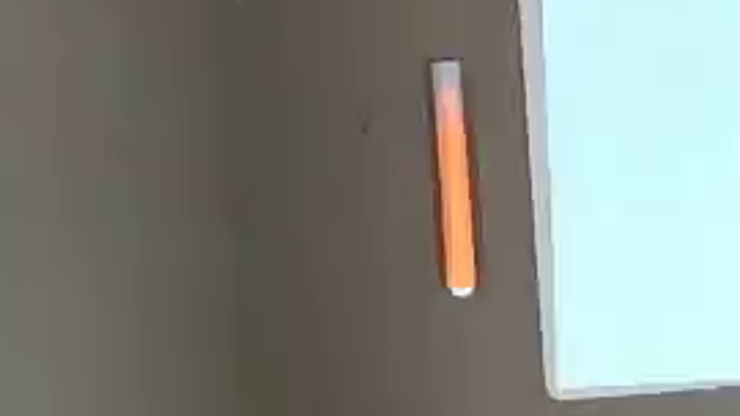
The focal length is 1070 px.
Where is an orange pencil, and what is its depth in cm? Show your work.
Position in the image: (448, 78)
Endpoints: (448, 60), (460, 296)
Size in the image = sqrt((460 - 448)^2 + (296 - 60)^2) = 236 px
Real size ≈ 13.4 cm
Distance from the camera = focal length * real size / size in the image = 1070 * 13.4 / 236 = 60.8 cm
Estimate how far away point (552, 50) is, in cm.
60.0
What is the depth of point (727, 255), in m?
0.61
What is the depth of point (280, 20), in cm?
59.6
